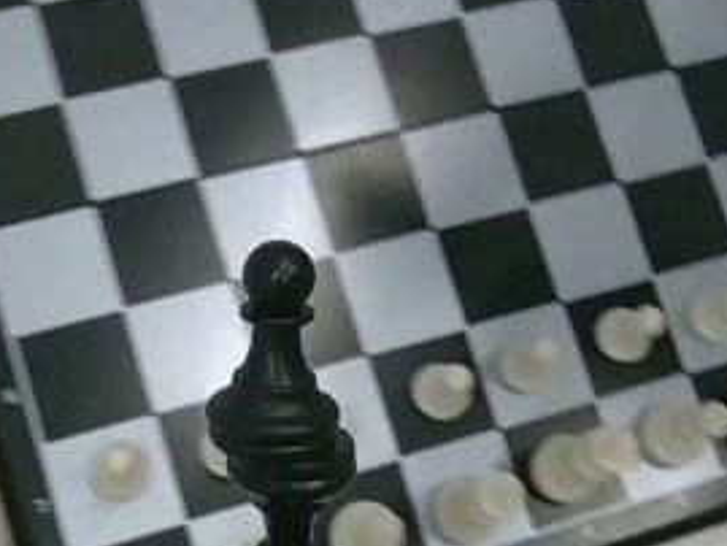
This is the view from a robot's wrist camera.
Operator: Say whether the point at (341, 458) is located less than 18 cm from the camera that shot this. Yes or no?
Robot: yes
Operator: I want to know how far the board near (379, 66) is from the camera.
Robot: approx. 37 cm
Operator: Can you tell me which is farther away, the point at (233, 441) or the point at (622, 4)?
Robot: the point at (622, 4)
Operator: What is the distance between the point at (233, 441) and the board near (379, 66), measured point to point?
Robot: approx. 25 cm
Operator: The point at (6, 344) closer than 10 cm to the lens? Yes or no?
Robot: no
Operator: Depth reading at the point at (690, 468)?
Robot: approx. 35 cm
Operator: From where this photo was taken, how far away is the point at (1, 190)?
Robot: approx. 34 cm
